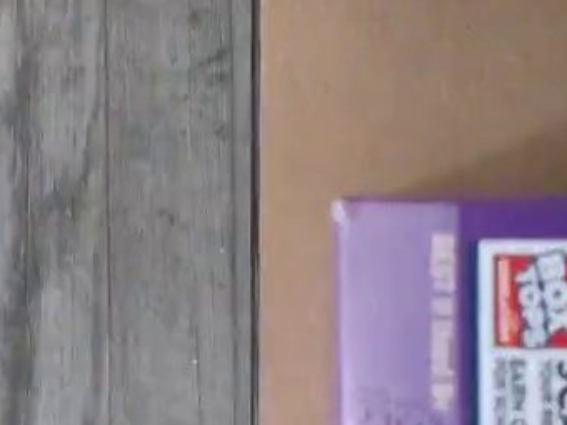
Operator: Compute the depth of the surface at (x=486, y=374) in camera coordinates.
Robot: Somewhere near 10.1 cm.
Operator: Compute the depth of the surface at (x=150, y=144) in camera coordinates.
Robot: Somewhere near 37.8 cm.
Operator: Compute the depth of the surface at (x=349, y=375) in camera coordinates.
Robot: Somewhere near 10.4 cm.
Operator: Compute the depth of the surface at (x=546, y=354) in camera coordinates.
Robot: Somewhere near 10.0 cm.
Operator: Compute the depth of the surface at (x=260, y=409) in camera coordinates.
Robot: Somewhere near 30.6 cm.
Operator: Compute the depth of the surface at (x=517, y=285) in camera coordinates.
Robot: Somewhere near 10.1 cm.
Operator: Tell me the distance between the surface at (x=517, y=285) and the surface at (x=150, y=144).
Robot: Looks like 28.8 cm.
